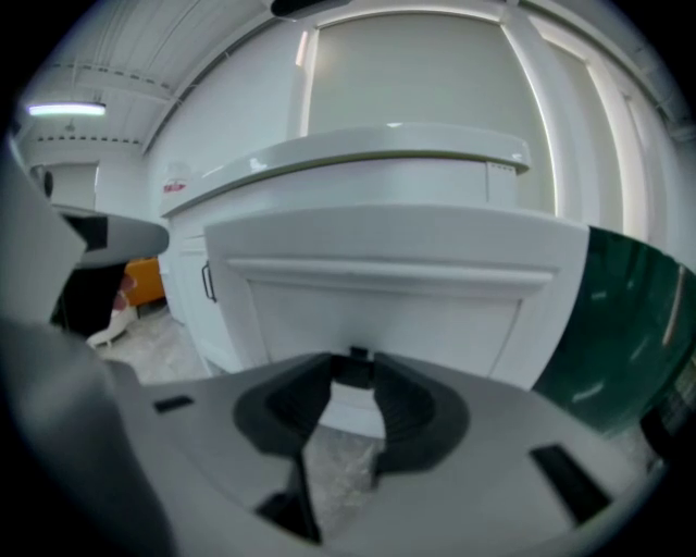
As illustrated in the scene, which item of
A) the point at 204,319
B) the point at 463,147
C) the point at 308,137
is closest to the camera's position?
the point at 463,147

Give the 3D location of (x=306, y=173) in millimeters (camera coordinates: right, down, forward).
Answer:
(-73, -162, 236)

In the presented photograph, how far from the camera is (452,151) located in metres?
0.17

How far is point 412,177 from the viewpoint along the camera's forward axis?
19.6 centimetres

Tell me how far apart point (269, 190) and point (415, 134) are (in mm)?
257

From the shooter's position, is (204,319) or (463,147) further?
(204,319)

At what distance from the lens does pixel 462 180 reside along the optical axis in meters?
0.18

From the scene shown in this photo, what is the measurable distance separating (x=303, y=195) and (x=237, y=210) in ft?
0.57

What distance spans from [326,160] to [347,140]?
42 millimetres

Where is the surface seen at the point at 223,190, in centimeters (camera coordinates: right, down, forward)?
(-28.6, -18.4, 28.6)

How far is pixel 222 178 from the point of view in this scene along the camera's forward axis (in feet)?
0.85

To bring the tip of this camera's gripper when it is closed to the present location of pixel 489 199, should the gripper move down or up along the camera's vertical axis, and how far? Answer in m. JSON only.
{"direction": "up", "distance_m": 0.153}

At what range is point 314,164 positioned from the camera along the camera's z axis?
0.737 ft

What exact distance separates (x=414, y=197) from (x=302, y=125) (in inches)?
41.10

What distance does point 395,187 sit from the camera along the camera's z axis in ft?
0.68

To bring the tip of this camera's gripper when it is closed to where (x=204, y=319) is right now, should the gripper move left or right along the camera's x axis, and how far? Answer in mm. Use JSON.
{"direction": "left", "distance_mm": 478}

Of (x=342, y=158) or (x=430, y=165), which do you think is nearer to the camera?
(x=430, y=165)

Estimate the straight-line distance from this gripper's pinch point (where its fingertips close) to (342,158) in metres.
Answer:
0.24

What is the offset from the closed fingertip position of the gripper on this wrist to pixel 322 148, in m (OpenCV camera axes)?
(-0.036, -0.237, 0.098)

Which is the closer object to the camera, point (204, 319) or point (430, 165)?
point (430, 165)

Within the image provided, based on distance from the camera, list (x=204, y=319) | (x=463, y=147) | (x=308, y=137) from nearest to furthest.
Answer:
(x=463, y=147)
(x=308, y=137)
(x=204, y=319)

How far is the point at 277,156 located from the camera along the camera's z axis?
22.2 cm

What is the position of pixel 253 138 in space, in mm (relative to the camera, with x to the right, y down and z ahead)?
(-587, -812, 727)

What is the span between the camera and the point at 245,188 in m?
0.28

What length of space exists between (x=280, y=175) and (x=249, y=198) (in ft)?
0.28

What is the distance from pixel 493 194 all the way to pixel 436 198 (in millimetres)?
83

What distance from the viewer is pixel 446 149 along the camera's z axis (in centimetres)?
16.6
